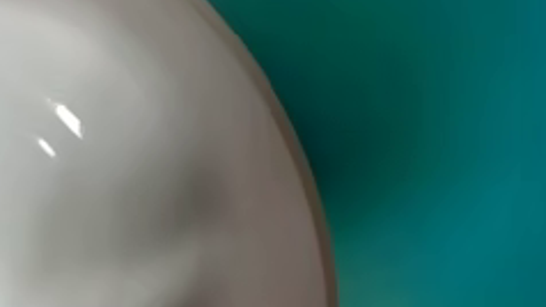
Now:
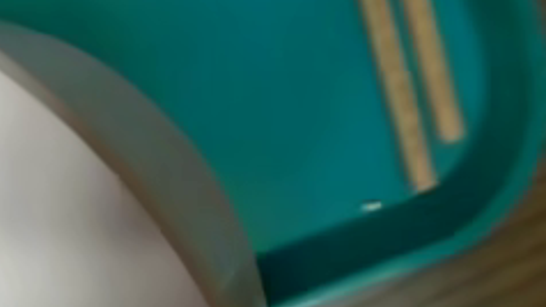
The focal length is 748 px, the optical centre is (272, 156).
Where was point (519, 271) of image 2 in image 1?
out of view
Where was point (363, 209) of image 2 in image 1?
out of view
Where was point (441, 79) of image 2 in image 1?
out of view
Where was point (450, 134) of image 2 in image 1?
out of view
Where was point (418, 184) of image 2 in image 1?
out of view
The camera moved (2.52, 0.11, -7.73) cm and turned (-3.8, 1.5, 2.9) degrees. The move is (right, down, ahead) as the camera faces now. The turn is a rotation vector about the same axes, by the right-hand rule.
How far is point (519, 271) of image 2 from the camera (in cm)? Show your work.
Same point in image 1: out of view, so can't triangulate
Depth by eye ≈ 23.4 cm
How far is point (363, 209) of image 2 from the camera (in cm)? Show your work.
Same point in image 1: out of view, so can't triangulate
Depth by eye ≈ 22.2 cm
